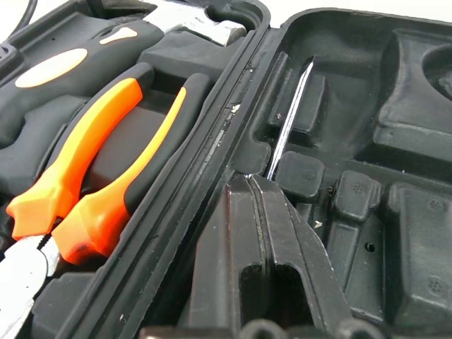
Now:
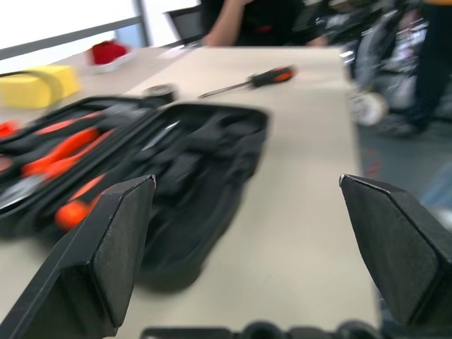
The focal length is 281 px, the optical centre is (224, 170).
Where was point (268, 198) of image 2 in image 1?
out of view
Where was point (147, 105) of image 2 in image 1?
[230, 11]
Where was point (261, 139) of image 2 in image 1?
out of view
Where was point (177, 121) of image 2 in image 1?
[312, 60]
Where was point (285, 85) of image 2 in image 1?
out of view
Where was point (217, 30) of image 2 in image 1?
out of view
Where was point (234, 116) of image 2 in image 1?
[446, 52]
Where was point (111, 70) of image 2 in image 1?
out of view
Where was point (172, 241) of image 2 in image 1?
out of view
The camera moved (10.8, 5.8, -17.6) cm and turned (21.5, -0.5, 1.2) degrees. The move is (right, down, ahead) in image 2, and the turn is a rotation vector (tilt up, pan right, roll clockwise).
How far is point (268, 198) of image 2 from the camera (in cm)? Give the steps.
Same point in image 1: out of view, so can't triangulate
Depth ≈ 23.5 cm
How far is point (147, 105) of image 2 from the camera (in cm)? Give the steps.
Same point in image 1: (230, 11)
Lens distortion: small
Corrected for the turn = (230, 11) rotated by (-21.5, 0.5, -1.2) degrees = (230, 130)
Parallax in x = 230 − 147 = 83 px
Pixels from centre = 230 − 224 = 6 px
Depth = (focal length × move right − pixels from centre × move ahead) / parallax = (281 × 10.8 − 6 × (-17.6)) / 83 = (3034.8 − (-105.6)) / 83 = 3140.4 / 83 = 37.8 cm
